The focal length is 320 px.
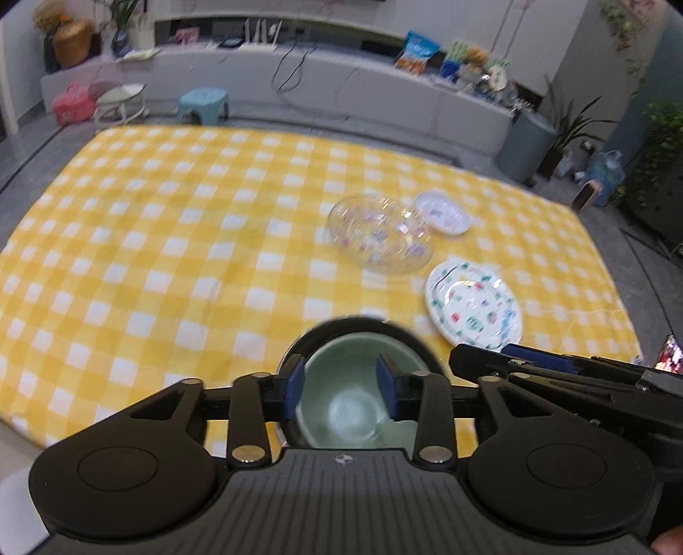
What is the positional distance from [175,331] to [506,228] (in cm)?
53.3

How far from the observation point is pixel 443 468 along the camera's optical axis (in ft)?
0.180

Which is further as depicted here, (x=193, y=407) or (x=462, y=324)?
(x=462, y=324)

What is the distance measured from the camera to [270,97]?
1.437m

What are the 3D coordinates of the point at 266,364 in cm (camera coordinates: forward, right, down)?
(28.8, -7.1, 7.4)

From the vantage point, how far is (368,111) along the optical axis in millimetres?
1507

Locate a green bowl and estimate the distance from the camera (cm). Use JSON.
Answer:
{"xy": [354, 397], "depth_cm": 22.1}

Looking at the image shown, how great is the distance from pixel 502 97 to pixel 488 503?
6.668 ft

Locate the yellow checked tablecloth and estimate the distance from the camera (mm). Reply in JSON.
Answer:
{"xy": [192, 239], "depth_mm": 355}

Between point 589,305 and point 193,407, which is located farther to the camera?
point 589,305

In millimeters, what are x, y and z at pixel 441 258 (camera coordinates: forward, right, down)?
(425, 137, -37)

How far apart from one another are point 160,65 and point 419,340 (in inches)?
74.19

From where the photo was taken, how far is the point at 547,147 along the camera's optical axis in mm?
1329

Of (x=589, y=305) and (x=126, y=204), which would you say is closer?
(x=126, y=204)

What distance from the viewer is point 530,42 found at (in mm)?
1209

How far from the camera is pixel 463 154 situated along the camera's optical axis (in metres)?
1.555

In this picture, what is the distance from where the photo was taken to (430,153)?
1465 millimetres

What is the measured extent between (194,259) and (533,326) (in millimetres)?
451

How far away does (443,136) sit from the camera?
1591mm

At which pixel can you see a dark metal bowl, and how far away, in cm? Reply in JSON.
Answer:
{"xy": [359, 329], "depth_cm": 21.9}
